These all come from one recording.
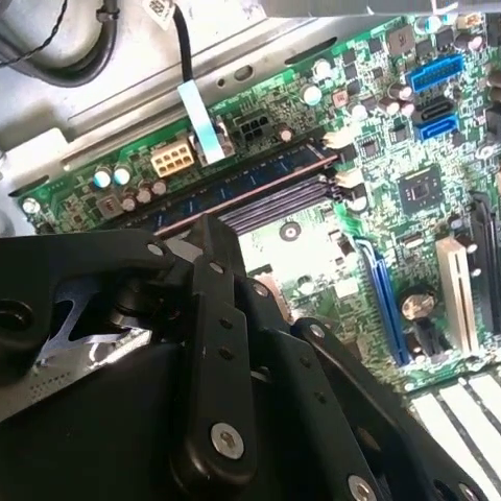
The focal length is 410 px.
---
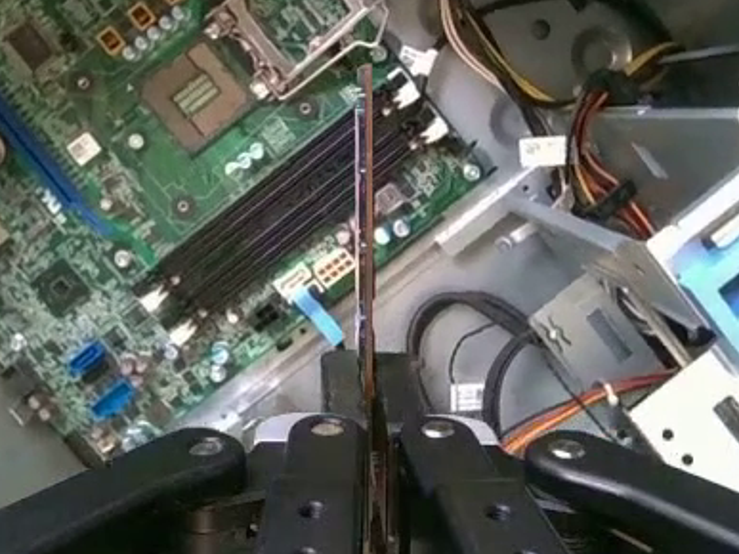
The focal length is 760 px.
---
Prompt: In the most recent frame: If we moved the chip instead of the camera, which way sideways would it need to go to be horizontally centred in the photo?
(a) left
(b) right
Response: b

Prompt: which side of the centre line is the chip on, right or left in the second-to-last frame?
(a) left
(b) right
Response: b

